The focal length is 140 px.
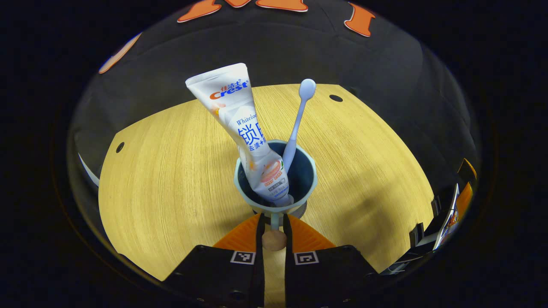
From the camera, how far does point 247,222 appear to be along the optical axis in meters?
0.114

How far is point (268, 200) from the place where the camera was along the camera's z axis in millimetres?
152

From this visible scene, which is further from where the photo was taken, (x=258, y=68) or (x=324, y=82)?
(x=324, y=82)

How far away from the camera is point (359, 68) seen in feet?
1.425

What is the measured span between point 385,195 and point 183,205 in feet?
1.364

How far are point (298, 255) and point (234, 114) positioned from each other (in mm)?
113

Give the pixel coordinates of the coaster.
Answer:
[301, 210]

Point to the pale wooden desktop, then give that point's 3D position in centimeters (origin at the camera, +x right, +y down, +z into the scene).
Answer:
(171, 171), at (-22.2, 3.4, 23.9)

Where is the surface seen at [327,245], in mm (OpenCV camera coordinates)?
(39, 69, 72)

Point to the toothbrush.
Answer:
(297,121)

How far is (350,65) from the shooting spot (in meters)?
0.418

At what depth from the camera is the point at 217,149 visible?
11.07 inches

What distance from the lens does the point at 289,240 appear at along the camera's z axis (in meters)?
0.085

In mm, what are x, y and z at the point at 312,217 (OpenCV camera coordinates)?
(64, 110, 198)

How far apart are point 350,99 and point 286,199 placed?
1.830 feet

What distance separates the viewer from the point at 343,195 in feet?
0.730

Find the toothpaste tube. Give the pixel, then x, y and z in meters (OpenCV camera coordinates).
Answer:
(244,128), at (-0.021, -0.024, 0.098)

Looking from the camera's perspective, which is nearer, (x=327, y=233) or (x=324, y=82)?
(x=327, y=233)

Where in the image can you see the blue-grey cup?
[304,182]

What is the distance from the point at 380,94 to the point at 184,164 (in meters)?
1.055

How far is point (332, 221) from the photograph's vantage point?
192mm

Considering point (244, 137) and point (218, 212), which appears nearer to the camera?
point (244, 137)
